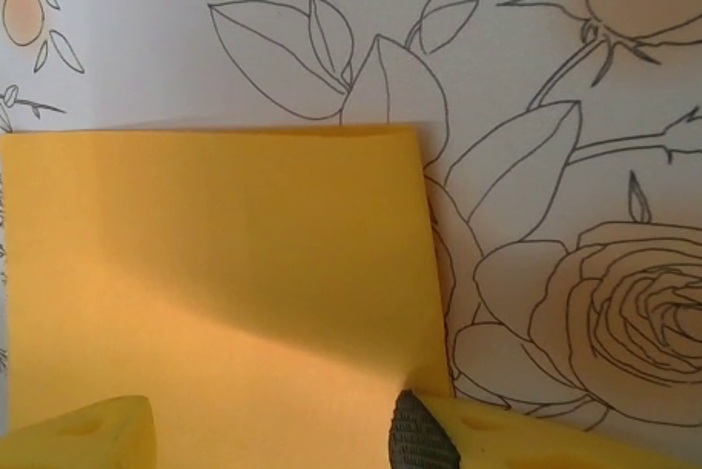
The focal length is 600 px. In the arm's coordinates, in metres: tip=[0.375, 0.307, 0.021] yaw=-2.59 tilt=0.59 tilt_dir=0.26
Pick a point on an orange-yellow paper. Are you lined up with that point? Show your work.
Orange-yellow paper: pixel (238, 279)
Spot straight below the gripper: (310, 391)
Gap right in the image ≈ -0.013 m
Gap up in the image ≈ 0.017 m
Image right, in the arm's axes = (cos(yaw), sin(yaw)) = (cos(-2.59), sin(-2.59)) = (-0.852, -0.524)
Image up, in the arm's axes = (-sin(yaw), cos(yaw)) = (0.524, -0.852)
Move = gap right × image right + gap up × image up = -0.013 × (-0.852, -0.524) + 0.017 × (0.524, -0.852) = (0.020, -0.008) m
Target = tip + move = (0.375, 0.307) + (0.020, -0.008) = (0.395, 0.299) m
Distance to move = √(0.020² + (-0.008)²) = 0.022 m
Lined up (within 0.02 m)? 0.022 ≥ 0.02, so no
